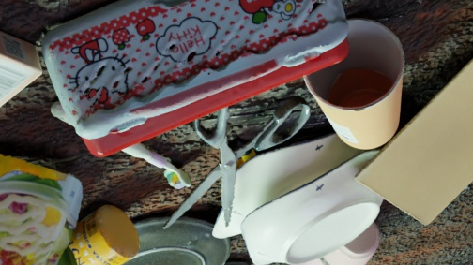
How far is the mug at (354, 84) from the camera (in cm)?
71.7
